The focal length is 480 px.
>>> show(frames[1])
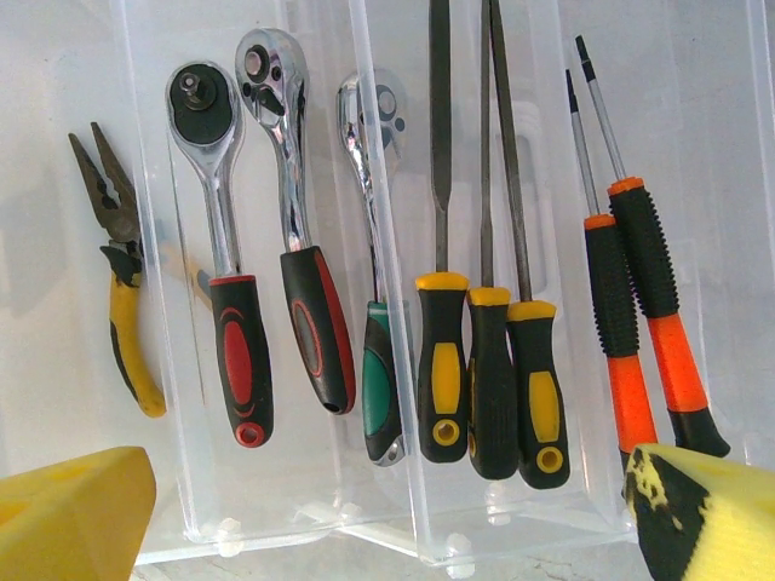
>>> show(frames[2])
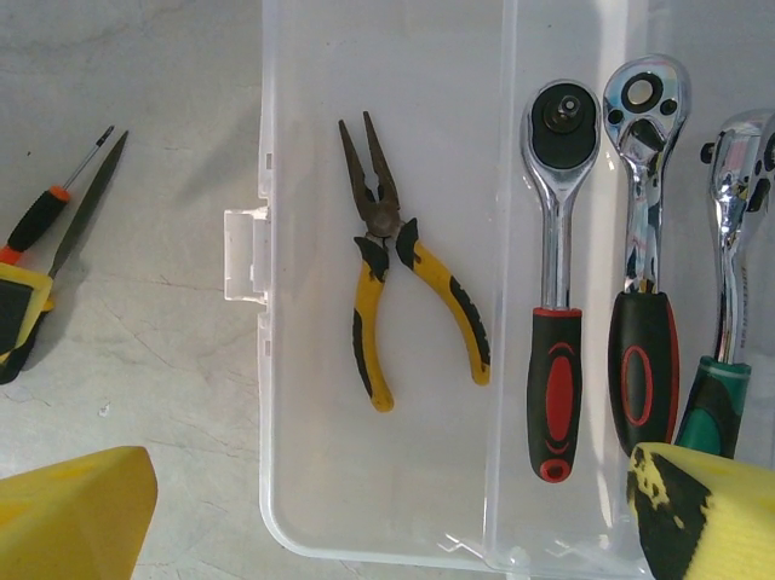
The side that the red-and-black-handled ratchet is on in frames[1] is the left.
